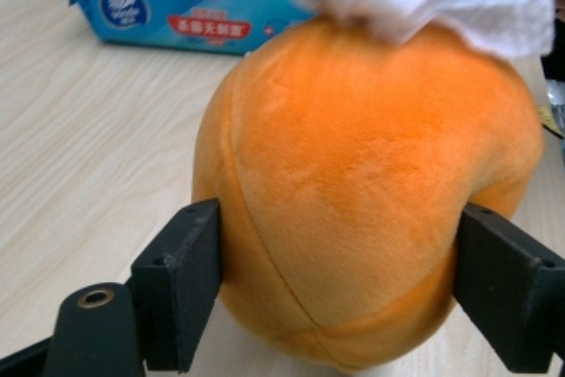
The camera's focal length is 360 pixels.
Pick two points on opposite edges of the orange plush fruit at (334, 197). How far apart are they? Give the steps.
Physical size ≈ 9.1 cm
Edge pixels: (250, 329), (443, 30)
Size in the image = √((443 - 250)² + (329 - 30)²) = 356 px
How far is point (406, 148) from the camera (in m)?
0.07
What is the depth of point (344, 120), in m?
0.07
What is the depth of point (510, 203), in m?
0.10
